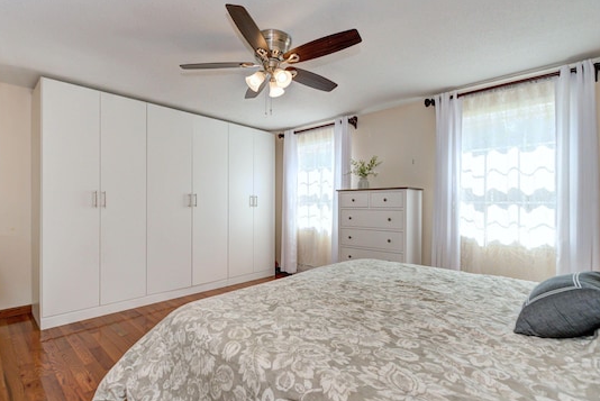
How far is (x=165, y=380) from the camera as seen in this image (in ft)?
4.06

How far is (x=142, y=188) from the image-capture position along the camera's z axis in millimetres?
3252

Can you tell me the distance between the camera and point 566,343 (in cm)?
114

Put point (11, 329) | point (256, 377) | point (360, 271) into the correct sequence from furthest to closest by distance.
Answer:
point (11, 329) > point (360, 271) > point (256, 377)

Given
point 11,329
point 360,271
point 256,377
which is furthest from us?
point 11,329

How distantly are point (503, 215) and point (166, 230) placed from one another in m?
3.55

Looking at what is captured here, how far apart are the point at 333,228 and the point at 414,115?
5.72ft

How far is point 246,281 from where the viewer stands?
4.42m

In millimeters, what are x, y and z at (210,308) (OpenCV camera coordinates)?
(-413, 494, 1364)

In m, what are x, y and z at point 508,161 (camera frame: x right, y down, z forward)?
(1.94, -0.37, 3.00)

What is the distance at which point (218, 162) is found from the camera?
4019 mm

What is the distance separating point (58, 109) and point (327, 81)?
8.17ft

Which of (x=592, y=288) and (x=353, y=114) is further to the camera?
(x=353, y=114)

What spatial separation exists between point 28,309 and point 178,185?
1998 mm

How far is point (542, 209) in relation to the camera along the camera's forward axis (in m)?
2.84

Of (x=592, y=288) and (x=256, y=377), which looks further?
(x=592, y=288)

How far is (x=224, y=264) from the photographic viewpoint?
4.11 metres

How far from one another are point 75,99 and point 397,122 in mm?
3515

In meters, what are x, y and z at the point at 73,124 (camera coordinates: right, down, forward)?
(-2.19, -0.74, 2.75)

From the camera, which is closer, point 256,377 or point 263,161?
point 256,377

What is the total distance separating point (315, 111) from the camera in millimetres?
3921

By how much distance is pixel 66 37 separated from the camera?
6.66 feet

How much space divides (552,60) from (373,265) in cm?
226
